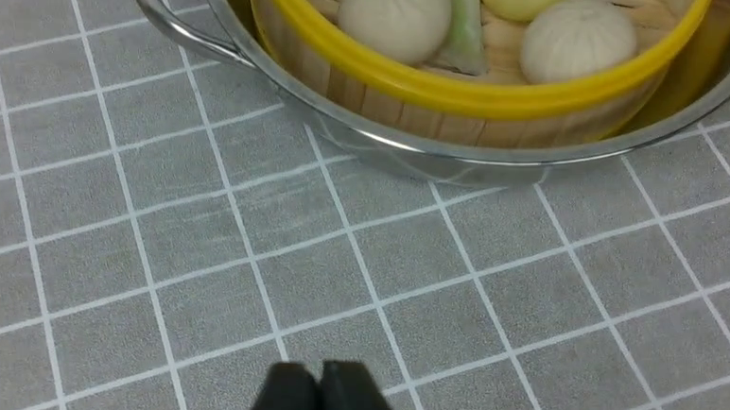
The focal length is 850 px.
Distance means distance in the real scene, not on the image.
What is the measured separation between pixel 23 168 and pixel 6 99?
0.043 m

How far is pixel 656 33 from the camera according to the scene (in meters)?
0.409

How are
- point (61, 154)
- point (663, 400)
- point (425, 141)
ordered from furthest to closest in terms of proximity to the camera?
point (61, 154)
point (663, 400)
point (425, 141)

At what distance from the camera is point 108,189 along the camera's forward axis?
1.310 ft

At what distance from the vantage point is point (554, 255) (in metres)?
0.405

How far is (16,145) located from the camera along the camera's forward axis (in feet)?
1.334

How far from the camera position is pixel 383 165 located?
407mm

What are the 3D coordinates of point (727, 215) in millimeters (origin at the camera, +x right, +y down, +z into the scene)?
(173, 5, 425)

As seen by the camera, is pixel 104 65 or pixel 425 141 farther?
pixel 104 65

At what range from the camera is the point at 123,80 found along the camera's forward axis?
43.1cm

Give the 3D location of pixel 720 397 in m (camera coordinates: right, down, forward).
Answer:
(0.151, 0.083, 0.379)

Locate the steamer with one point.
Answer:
(477,86)

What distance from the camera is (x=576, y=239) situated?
0.411 meters

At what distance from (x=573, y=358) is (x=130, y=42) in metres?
0.271

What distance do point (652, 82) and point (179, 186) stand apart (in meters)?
0.222

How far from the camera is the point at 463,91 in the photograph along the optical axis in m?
0.358

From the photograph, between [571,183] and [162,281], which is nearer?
[162,281]
